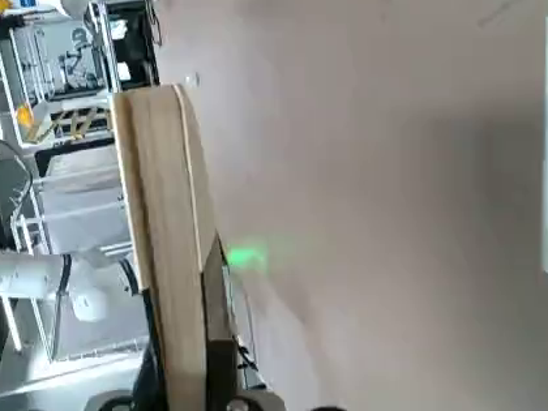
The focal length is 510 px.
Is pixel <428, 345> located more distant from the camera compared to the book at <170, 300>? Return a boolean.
True
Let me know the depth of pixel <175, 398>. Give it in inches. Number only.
5.0
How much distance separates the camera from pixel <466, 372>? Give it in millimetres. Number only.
422
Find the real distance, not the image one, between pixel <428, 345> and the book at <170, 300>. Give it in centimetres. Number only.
39.0
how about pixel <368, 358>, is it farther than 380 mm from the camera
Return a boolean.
True
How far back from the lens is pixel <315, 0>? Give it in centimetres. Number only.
53.9
